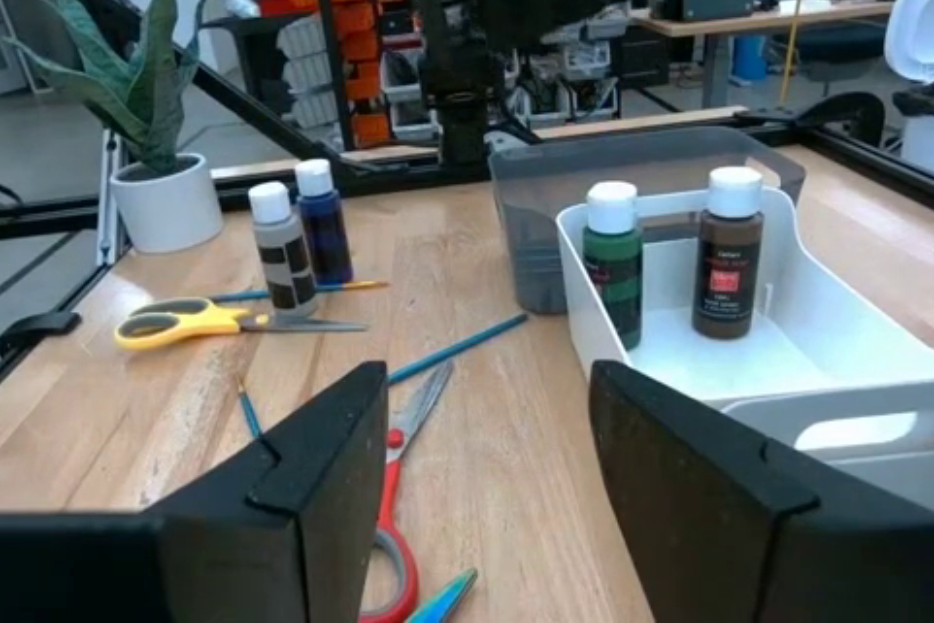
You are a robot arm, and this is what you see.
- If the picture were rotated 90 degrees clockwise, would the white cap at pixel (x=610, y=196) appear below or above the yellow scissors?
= below
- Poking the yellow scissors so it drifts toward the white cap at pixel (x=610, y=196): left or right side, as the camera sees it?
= left
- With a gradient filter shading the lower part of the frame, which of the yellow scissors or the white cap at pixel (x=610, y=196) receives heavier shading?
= the yellow scissors
